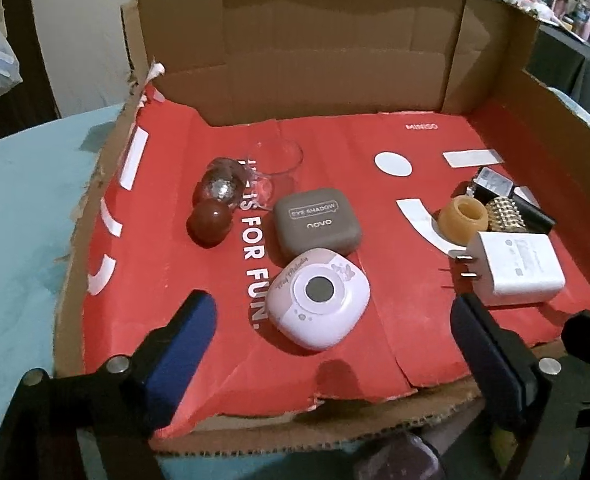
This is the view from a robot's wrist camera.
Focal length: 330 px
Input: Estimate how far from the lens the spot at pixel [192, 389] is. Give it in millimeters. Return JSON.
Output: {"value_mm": 147}
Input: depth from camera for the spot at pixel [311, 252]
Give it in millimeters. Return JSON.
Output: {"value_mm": 176}
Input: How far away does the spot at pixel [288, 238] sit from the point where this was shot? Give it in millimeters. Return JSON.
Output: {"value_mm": 191}
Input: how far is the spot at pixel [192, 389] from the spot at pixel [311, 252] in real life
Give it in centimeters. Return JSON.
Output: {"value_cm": 9.5}
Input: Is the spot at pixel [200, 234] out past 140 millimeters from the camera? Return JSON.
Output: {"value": true}
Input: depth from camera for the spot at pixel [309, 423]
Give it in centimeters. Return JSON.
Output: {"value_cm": 12.5}
